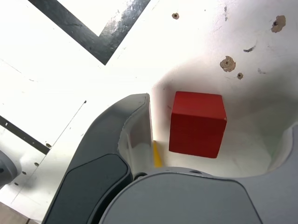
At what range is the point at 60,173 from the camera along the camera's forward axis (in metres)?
0.293

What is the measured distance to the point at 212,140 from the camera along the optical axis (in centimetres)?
14.0

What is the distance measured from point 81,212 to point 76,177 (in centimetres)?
1.4

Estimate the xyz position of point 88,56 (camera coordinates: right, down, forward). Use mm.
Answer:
(-55, -53, 170)

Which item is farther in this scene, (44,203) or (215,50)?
(44,203)

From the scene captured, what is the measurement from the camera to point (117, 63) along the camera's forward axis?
0.168 m

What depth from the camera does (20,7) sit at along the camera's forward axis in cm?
16.0

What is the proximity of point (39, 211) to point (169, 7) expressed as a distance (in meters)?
0.475

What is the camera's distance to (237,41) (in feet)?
0.444

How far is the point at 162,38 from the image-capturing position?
0.482ft

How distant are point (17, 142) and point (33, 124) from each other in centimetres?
6.3

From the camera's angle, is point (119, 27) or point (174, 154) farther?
point (174, 154)

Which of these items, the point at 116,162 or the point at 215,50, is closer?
the point at 116,162

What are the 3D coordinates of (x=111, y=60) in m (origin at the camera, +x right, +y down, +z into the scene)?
(-0.033, -0.048, 0.167)

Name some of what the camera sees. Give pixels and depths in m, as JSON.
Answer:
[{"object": "red cube", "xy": [197, 124], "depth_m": 0.136}]

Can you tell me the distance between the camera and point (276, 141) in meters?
0.173

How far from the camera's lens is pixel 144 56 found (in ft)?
0.519

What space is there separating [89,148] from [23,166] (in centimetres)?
30.6
